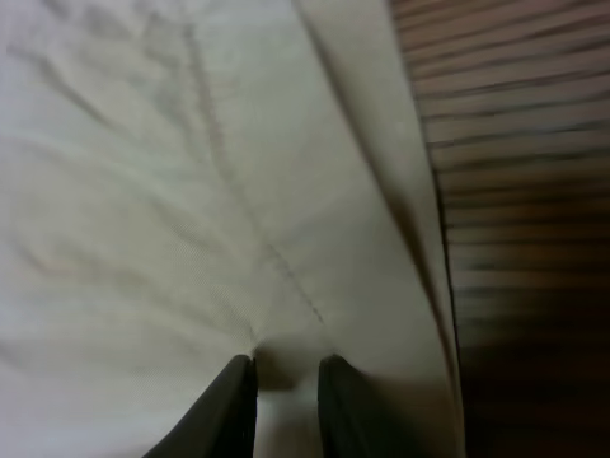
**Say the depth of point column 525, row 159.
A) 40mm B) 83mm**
B)

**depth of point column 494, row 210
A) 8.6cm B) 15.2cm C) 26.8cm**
A)

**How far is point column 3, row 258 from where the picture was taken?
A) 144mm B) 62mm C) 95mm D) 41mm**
A)

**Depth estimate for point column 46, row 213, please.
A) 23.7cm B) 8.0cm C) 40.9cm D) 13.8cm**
D)

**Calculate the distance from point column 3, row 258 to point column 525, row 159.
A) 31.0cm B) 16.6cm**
B)

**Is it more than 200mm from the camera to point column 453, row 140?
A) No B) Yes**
A)

